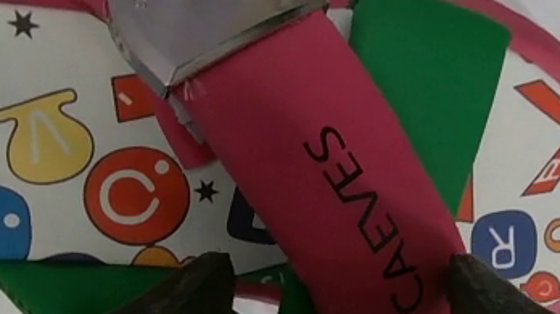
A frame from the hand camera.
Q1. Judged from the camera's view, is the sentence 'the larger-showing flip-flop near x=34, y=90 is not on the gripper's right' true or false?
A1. true

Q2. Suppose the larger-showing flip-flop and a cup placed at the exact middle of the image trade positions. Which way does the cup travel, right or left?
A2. left

